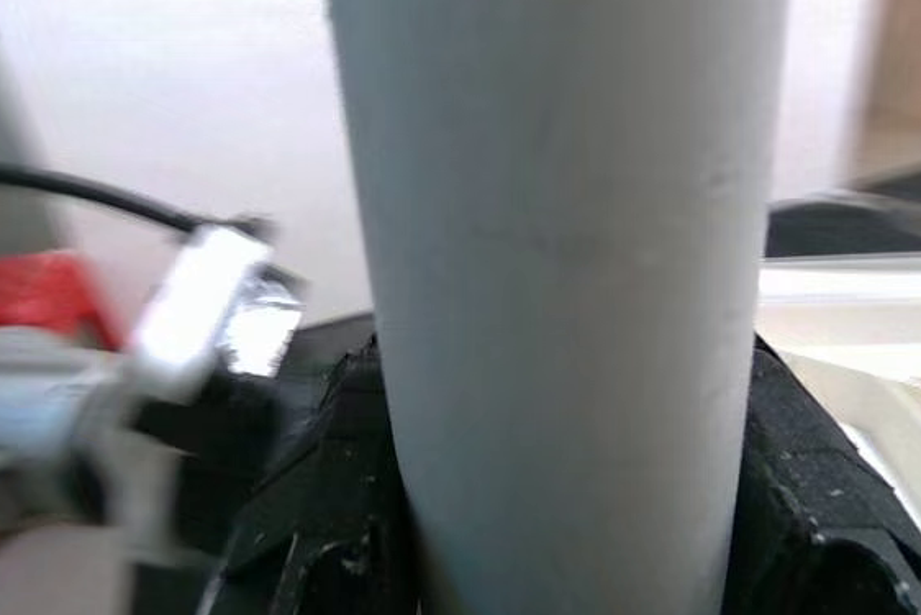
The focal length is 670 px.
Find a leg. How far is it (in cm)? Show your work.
Position in the image: (556, 210)
Edge pixels: (371, 277), (757, 277)
Span in pixels = 757 - 371 = 386 px
Real span ≈ 3.3 cm
Distance = focal length · real span / span in pixels = 670 · 3.3 / 386 = 5.7 cm
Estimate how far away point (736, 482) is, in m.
0.06
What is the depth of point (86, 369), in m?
0.20
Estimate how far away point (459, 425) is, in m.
0.06
